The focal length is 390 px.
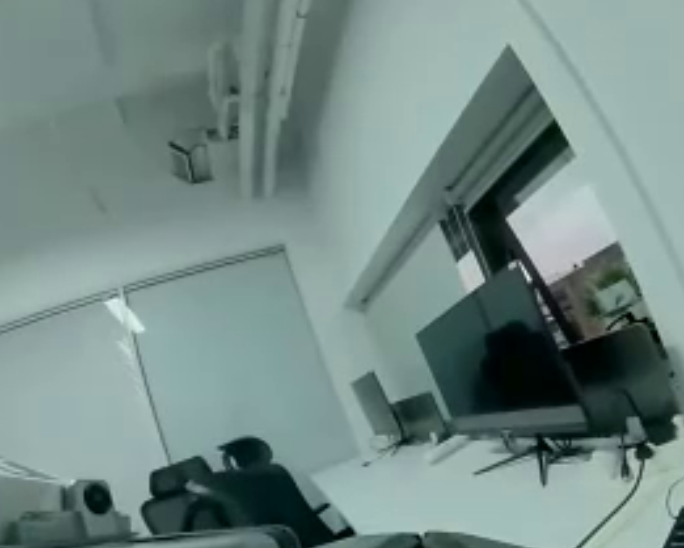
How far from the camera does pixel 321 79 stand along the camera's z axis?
232.5 centimetres

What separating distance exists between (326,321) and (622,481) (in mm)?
2397

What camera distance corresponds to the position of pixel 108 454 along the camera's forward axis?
7.618 feet

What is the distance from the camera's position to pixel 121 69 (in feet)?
8.638

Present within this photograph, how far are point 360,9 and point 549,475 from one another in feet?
6.381

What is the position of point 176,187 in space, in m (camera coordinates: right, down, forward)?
(-1.278, -0.681, 3.089)

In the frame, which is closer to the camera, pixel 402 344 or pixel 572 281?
pixel 572 281

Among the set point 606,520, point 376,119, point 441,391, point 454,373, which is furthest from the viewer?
point 376,119

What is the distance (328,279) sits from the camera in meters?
2.973

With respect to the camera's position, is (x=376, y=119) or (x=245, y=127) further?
(x=245, y=127)

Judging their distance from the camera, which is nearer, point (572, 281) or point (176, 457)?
point (572, 281)

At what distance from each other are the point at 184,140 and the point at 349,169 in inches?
55.36

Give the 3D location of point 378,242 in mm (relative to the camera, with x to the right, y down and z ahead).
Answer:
(182, -162, 2024)

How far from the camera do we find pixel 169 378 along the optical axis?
2.568 meters

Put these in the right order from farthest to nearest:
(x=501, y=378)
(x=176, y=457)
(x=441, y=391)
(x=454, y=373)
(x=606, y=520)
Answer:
(x=176, y=457)
(x=441, y=391)
(x=454, y=373)
(x=501, y=378)
(x=606, y=520)

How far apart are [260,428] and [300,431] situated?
263 mm

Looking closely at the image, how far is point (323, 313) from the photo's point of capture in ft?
9.415

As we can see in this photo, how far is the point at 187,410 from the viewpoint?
2.504 metres

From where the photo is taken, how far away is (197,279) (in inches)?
112.45

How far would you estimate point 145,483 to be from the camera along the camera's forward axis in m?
2.285

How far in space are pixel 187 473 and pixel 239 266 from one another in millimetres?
1456

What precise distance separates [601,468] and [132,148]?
11.874 ft

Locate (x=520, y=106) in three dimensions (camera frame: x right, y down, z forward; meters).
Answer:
(0.548, -0.556, 1.172)
